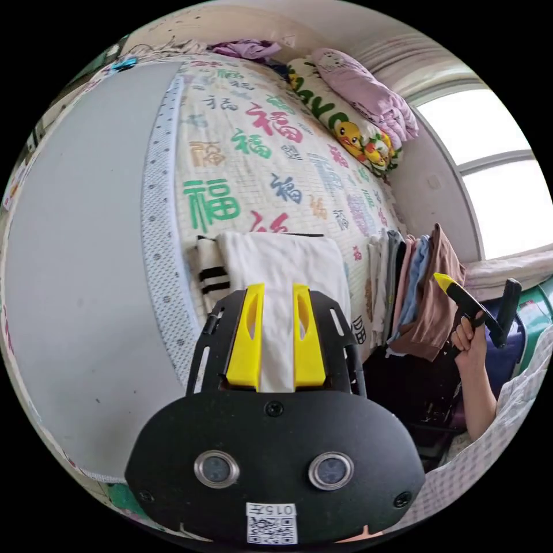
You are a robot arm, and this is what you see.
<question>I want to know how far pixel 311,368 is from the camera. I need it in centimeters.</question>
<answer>6.5</answer>
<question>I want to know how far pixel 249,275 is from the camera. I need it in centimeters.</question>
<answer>22.2</answer>
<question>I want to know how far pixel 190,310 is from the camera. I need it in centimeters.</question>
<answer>18.2</answer>
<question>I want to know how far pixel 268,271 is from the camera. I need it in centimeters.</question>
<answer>24.2</answer>
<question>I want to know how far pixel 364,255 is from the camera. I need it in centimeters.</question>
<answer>43.9</answer>
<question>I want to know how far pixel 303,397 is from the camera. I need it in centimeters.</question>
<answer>4.9</answer>
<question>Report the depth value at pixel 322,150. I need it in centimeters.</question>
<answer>43.2</answer>
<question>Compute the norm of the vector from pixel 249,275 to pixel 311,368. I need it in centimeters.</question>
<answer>17.3</answer>
